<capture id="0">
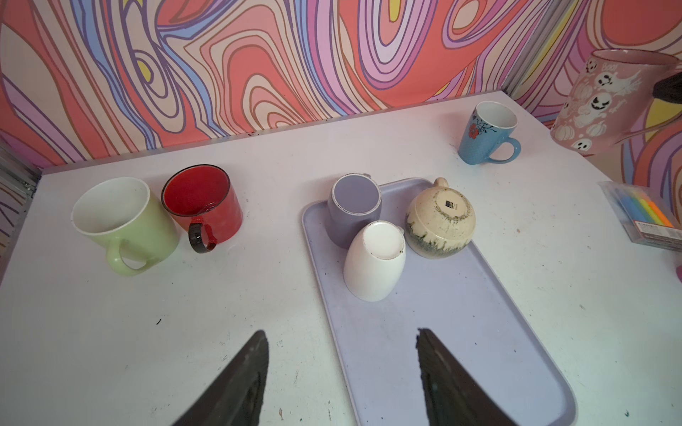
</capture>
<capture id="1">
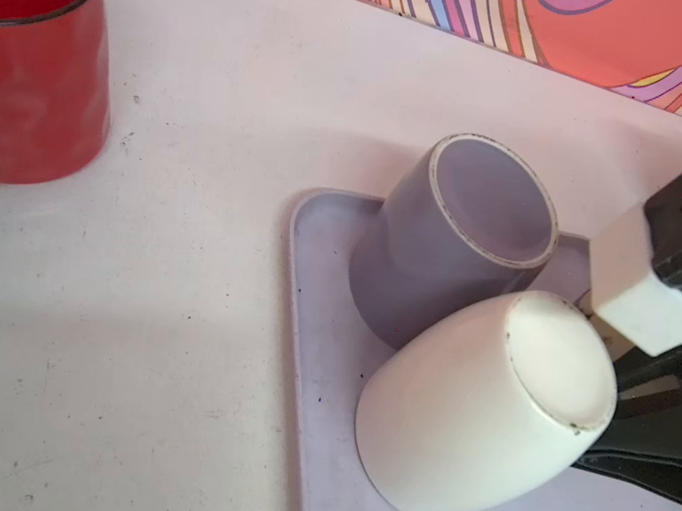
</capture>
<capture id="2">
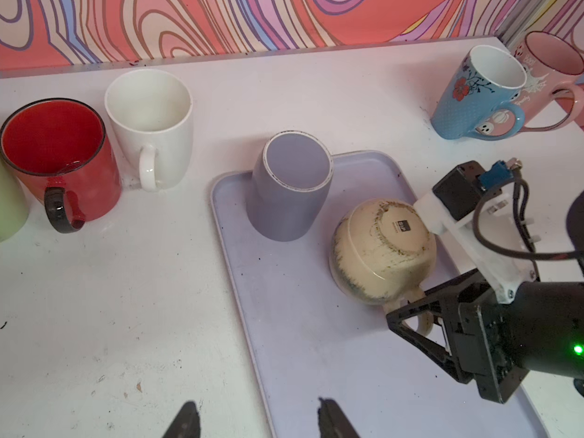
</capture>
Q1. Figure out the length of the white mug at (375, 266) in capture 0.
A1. roughly 11.6 cm

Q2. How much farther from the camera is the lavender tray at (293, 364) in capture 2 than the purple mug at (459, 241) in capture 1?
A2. 11.5 cm

